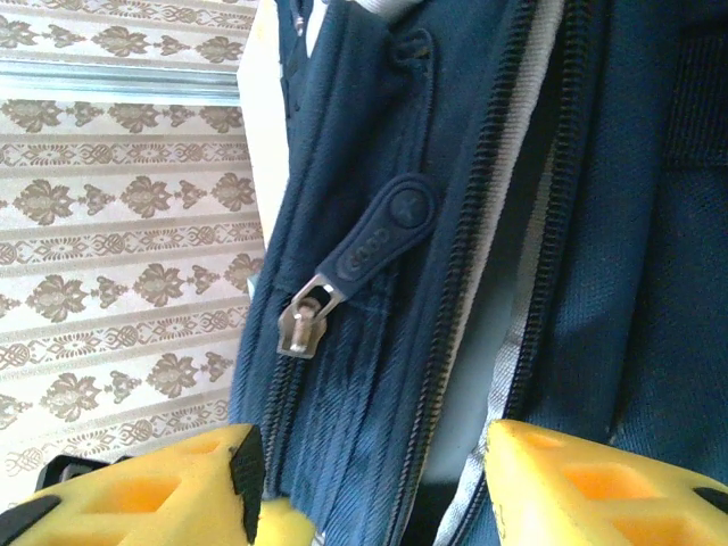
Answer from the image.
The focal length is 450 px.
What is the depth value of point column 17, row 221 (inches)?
about 24.3 in

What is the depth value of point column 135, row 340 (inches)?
about 26.1 in

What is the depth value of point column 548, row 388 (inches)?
about 4.0 in

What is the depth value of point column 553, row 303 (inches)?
about 3.9 in

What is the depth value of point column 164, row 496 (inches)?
about 2.8 in

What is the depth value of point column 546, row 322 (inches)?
about 3.9 in

